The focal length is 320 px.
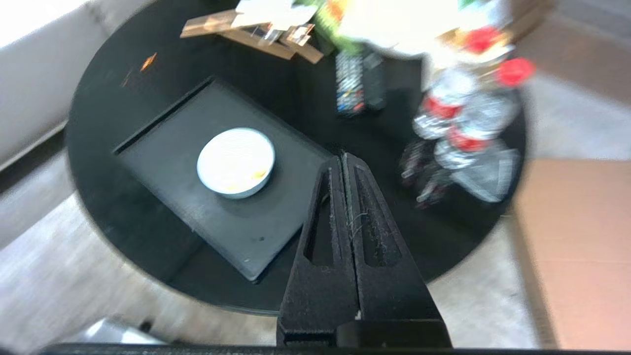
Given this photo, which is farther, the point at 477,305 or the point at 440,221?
the point at 477,305

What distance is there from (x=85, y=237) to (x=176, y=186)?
66.0cm

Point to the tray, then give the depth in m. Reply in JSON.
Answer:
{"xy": [167, 147], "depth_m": 0.589}

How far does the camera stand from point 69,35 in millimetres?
904

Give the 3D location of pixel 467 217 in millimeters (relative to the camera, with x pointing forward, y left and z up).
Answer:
(536, -257, -66)

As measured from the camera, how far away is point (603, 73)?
1.39 metres

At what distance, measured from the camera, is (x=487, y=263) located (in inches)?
37.14

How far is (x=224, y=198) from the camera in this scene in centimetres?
54.0

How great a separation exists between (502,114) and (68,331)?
1152 millimetres

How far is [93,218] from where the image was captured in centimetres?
52.4

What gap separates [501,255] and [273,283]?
794 millimetres

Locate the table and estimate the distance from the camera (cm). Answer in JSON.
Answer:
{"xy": [305, 123], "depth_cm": 63.3}

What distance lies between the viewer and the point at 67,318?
0.87 metres

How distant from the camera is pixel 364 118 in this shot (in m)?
0.64

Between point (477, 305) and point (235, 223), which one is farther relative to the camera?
point (477, 305)

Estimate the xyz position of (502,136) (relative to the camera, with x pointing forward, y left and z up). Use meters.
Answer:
(0.622, -0.369, 0.084)

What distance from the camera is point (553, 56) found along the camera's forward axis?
144.2 centimetres

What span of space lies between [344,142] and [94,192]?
1.490 ft
